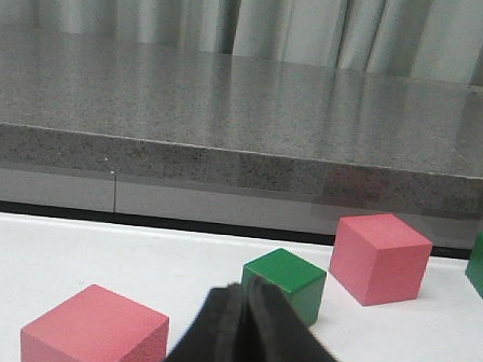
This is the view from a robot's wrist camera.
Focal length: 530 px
Does the claw lie to the left of the pink cube at (93, 348) here? (yes/no) Answer: no
As the image shows it, is the green cube at (284, 269) left or right of the pink cube at (93, 348)? Answer: right
Which way does the pink cube at (93, 348) have to go in the picture to reach the green cube at (284, 269)? Up or down? Answer: up
